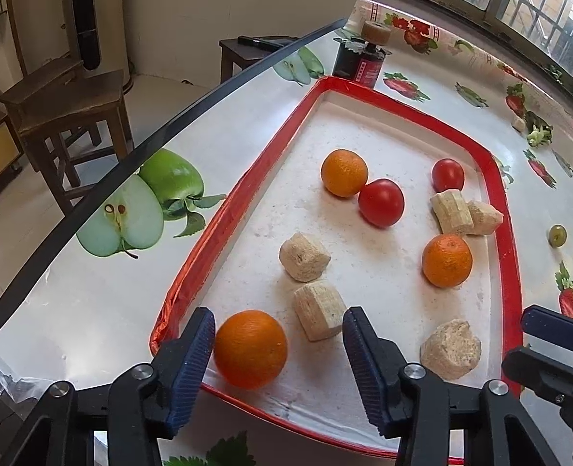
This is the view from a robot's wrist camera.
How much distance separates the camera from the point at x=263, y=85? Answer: 267mm
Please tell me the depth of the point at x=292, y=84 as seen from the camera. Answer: 296mm
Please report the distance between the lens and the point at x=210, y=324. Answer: 114mm
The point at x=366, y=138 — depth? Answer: 269mm
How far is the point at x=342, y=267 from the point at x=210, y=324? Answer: 97mm
